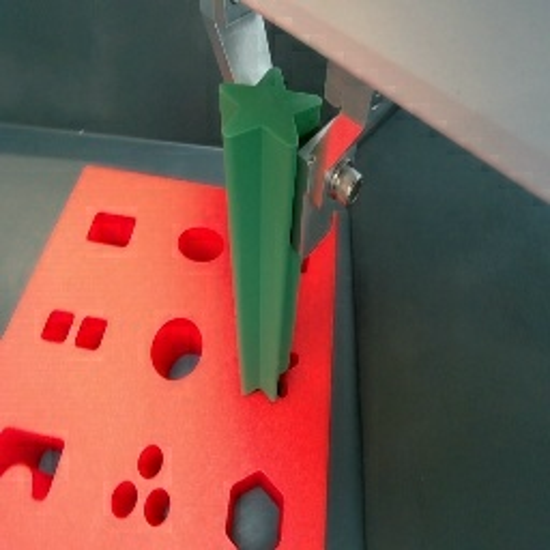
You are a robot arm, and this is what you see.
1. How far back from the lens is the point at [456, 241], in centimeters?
25.2 centimetres
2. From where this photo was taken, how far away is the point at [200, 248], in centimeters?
29.1 centimetres
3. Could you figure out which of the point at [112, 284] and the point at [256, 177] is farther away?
the point at [112, 284]
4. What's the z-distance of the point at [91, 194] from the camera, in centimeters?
28.8 centimetres
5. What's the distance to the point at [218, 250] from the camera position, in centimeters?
28.7 centimetres
